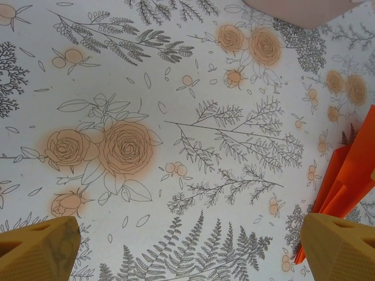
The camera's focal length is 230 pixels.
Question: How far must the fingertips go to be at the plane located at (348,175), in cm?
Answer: 22.6 cm.

